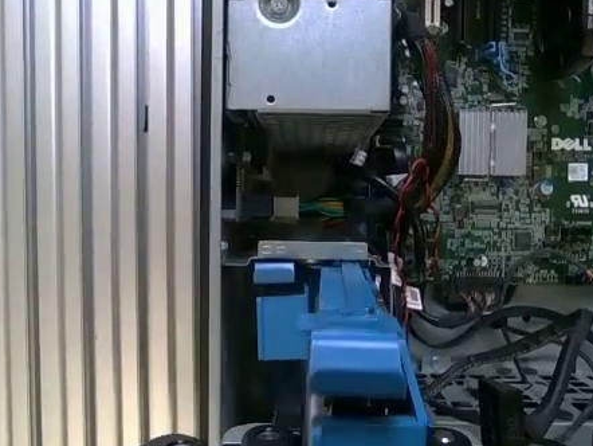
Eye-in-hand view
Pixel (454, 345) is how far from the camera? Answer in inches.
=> 13.8 inches.
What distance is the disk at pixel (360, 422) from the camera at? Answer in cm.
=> 10.6 centimetres.
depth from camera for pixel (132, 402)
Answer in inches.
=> 14.6 inches.
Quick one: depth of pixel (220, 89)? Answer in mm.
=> 201 millimetres.
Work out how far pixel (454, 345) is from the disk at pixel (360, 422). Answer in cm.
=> 26.5 centimetres.
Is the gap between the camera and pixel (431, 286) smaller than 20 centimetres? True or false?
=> False.
